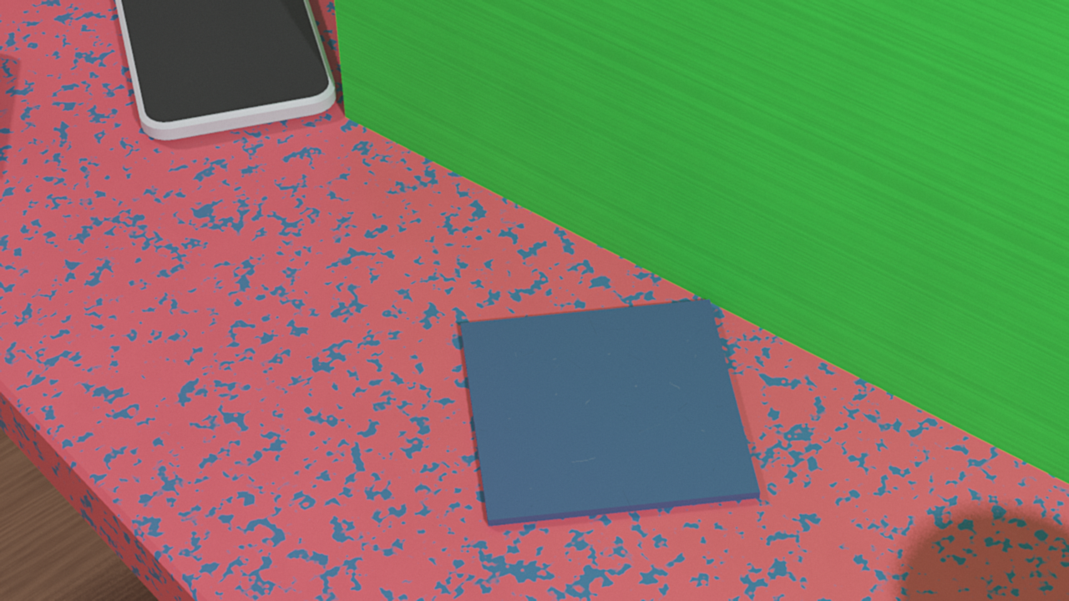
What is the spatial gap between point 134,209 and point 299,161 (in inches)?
2.40

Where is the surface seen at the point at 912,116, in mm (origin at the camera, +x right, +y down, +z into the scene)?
(106, -52, 573)

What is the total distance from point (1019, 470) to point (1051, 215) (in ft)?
0.324

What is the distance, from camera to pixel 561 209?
699mm

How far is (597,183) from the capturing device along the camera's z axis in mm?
678

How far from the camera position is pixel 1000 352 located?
0.606 m

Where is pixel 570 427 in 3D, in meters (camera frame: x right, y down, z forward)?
(0.011, 0.040, 0.635)

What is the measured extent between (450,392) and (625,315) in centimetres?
6.5

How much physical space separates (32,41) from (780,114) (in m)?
0.320

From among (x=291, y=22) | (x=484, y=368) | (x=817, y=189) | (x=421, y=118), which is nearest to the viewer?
(x=817, y=189)

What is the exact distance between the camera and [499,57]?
0.671 m

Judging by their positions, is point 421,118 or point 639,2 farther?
point 421,118

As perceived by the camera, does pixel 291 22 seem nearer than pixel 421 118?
No

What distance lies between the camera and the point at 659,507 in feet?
2.021

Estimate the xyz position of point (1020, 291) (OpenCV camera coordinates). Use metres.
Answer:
(0.140, -0.003, 0.587)

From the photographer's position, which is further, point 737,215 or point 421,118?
point 421,118

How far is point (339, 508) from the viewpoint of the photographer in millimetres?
617

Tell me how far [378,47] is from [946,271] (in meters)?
0.221

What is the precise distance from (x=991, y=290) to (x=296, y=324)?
226 mm

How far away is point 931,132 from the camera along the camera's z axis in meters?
0.572

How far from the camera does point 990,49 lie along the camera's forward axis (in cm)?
54.1

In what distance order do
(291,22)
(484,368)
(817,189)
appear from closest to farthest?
(817,189), (484,368), (291,22)

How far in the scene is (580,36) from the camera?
2.100 feet
